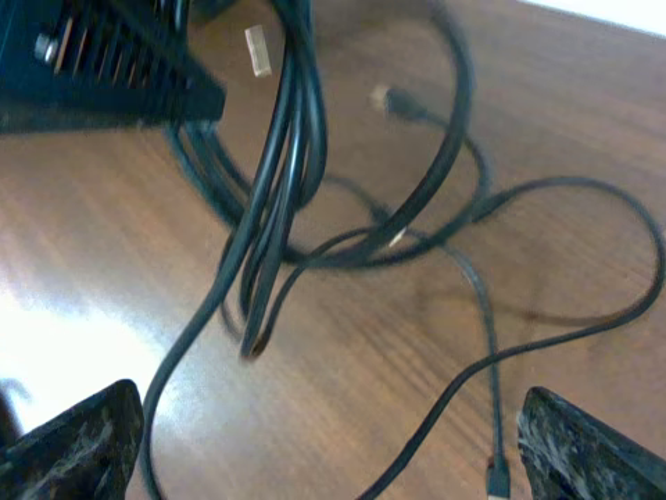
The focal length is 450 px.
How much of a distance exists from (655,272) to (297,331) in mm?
298

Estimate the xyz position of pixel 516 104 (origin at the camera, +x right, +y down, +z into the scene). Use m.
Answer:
(0.188, -0.148, 0.456)

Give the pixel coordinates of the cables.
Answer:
(290,154)

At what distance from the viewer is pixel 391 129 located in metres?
0.494

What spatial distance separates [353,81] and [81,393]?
0.464 metres

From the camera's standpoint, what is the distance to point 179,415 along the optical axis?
420 millimetres

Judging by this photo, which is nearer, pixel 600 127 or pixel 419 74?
pixel 600 127

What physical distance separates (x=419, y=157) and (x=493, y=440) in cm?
27.4

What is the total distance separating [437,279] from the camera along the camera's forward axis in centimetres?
39.9

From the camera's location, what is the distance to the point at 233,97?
0.608 m

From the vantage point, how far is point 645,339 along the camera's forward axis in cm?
32.6

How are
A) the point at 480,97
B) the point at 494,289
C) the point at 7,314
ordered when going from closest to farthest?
the point at 494,289
the point at 480,97
the point at 7,314

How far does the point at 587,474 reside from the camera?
6.9 centimetres

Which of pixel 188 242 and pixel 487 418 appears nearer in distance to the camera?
pixel 487 418

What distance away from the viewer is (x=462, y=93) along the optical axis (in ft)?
1.589

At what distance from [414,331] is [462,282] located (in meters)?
0.060

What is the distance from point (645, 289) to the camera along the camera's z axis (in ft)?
1.120

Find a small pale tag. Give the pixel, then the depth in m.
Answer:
(258,47), 0.642 m

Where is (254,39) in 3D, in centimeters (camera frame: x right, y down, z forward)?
(-11.4, -30.7, 65.4)
